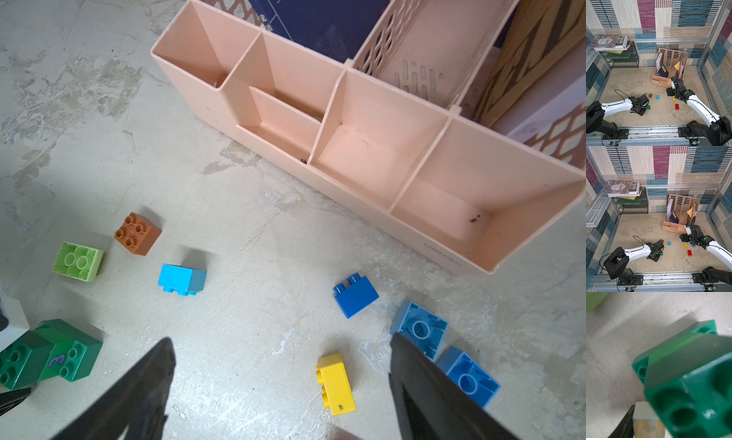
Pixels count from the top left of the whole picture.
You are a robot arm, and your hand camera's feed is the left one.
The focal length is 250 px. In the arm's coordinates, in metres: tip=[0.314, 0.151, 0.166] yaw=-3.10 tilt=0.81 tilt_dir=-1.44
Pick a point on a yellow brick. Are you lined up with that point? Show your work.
Yellow brick: pixel (336, 382)
Spot straight below the gripper: (299, 331)
Error right in the image ≈ 0.030 m
Error up in the image ≈ -0.032 m
Image right, in the arm's axes = (cos(yaw), sin(yaw)) = (cos(-3.10), sin(-3.10)) = (-0.999, -0.042)
Image up, in the arm's axes = (-sin(yaw), cos(yaw)) = (0.042, -0.999)
Move = error right × image right + error up × image up = 0.030 × (-0.999, -0.042) + (-0.032) × (0.042, -0.999) = (-0.031, 0.031) m
Target = tip + move = (0.314, 0.151) + (-0.031, 0.031) = (0.283, 0.182) m
Distance to move = √((-0.031)² + 0.031²) = 0.044 m
Lined up (within 0.02 m)? 0.044 ≥ 0.02, so no
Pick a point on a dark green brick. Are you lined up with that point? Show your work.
Dark green brick: pixel (16, 362)
Spot straight below the gripper: (299, 331)
Error right in the image ≈ -0.235 m
Error up in the image ≈ -0.022 m
Image right, in the arm's axes = (cos(yaw), sin(yaw)) = (cos(-3.10), sin(-3.10)) = (-0.999, -0.042)
Image up, in the arm's axes = (-sin(yaw), cos(yaw)) = (0.042, -0.999)
Move = error right × image right + error up × image up = -0.235 × (-0.999, -0.042) + (-0.022) × (0.042, -0.999) = (0.234, 0.032) m
Target = tip + move = (0.314, 0.151) + (0.234, 0.032) = (0.548, 0.183) m
Distance to move = √(0.234² + 0.032²) = 0.236 m
Lined up (within 0.02 m)? 0.236 ≥ 0.02, so no
